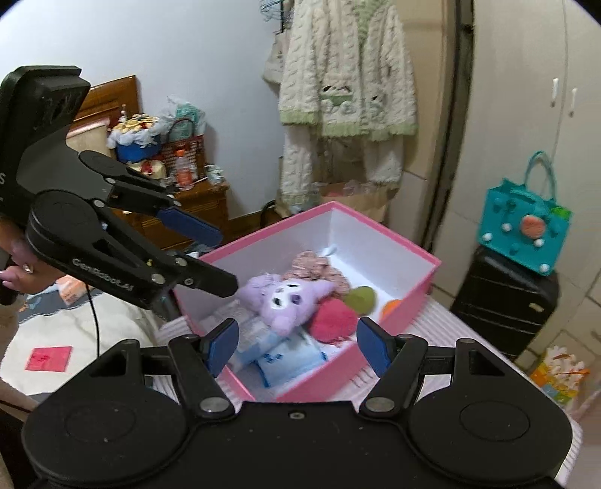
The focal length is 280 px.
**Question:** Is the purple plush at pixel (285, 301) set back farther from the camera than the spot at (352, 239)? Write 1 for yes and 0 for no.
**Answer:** 0

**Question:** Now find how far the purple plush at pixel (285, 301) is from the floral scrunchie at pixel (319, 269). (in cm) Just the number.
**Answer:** 10.3

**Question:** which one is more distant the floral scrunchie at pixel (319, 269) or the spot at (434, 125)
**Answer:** spot at (434, 125)

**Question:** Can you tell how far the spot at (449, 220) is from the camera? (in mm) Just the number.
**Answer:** 1020

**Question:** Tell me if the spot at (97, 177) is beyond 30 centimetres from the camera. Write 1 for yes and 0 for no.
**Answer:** 0

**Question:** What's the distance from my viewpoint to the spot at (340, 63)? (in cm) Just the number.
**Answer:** 79.0

